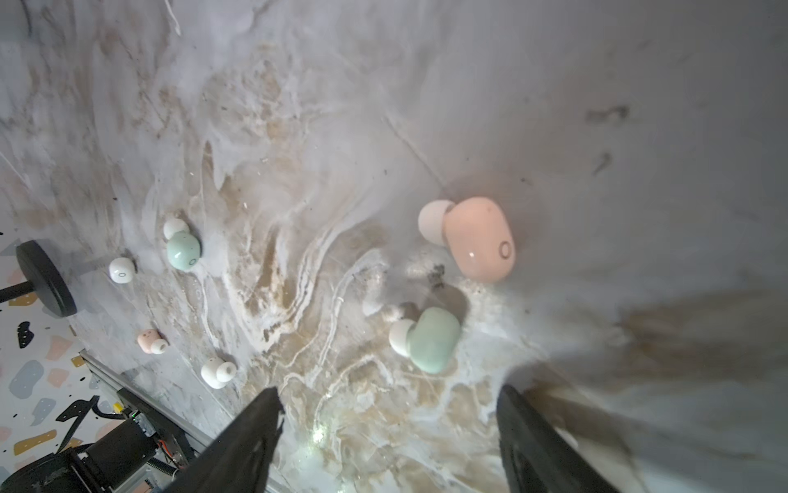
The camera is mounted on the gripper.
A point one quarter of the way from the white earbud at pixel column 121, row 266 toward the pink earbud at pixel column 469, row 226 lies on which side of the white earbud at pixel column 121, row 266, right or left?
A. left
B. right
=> B. right
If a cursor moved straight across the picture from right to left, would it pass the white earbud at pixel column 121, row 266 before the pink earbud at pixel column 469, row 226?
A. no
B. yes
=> A. no
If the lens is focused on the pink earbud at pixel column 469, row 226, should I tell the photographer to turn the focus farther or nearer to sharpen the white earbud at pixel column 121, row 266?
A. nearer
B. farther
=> B. farther
